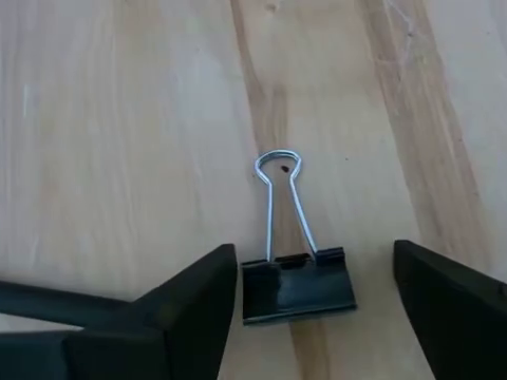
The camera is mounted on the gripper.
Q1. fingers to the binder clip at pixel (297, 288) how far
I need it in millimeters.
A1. About 14mm.

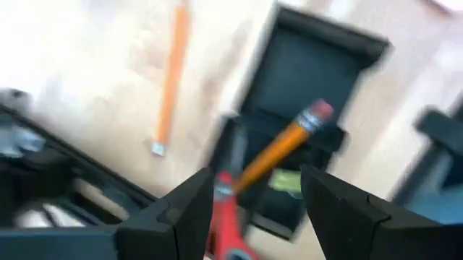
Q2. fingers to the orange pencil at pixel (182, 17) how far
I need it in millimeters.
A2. About 224mm.

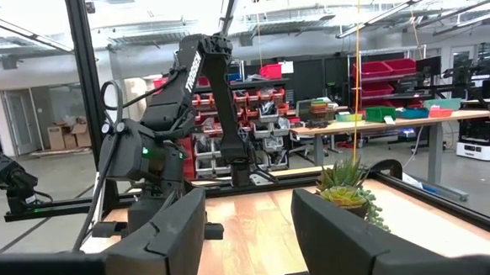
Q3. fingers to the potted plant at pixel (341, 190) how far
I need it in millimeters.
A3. About 422mm.

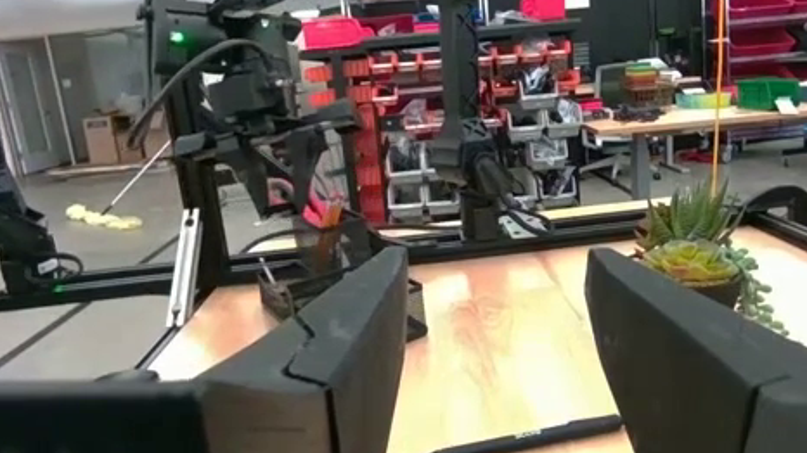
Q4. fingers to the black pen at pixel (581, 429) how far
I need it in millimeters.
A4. About 320mm.

